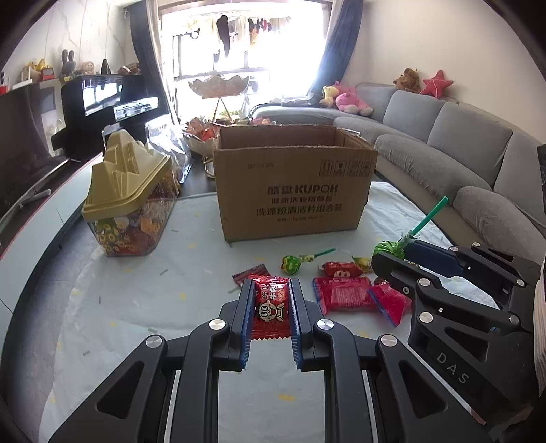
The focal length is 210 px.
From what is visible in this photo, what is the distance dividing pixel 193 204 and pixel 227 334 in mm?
384

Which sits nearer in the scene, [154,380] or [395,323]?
[154,380]

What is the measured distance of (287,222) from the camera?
0.316 metres

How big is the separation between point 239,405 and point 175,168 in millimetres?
533

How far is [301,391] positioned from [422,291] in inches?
5.86

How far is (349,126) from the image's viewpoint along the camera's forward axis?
1.472 m

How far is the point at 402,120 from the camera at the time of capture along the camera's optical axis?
4.741ft

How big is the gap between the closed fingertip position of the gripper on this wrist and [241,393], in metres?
0.125

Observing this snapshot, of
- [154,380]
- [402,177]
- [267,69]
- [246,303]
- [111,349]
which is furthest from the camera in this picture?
[267,69]

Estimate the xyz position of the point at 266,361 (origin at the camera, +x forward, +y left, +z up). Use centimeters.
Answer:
(18.3, 0.5, -13.1)

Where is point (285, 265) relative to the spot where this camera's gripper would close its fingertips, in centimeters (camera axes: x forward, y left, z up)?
(13.8, -1.9, -0.9)

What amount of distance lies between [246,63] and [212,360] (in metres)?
4.385

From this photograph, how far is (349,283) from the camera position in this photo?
0.795 ft

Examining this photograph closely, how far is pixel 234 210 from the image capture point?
0.289 m

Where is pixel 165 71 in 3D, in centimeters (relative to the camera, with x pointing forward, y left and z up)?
(183.5, 134.1, 205.1)

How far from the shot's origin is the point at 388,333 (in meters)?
0.198

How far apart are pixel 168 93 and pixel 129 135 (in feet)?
8.093

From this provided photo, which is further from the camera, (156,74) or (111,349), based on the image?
(156,74)

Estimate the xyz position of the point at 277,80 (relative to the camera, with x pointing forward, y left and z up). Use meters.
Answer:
(3.250, -0.136, 2.892)

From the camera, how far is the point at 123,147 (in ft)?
0.853

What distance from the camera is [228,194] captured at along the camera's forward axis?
0.270 meters

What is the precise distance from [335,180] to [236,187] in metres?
0.136

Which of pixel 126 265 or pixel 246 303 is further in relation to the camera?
pixel 126 265

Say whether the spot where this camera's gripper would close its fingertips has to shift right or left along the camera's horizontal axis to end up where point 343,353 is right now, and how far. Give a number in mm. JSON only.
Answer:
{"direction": "right", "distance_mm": 25}

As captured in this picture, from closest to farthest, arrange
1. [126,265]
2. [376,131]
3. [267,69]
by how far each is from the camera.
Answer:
[126,265]
[376,131]
[267,69]

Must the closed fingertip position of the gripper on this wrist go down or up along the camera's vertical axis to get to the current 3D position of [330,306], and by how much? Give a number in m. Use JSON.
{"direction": "down", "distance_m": 0.050}

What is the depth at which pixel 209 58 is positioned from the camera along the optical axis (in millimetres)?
2669
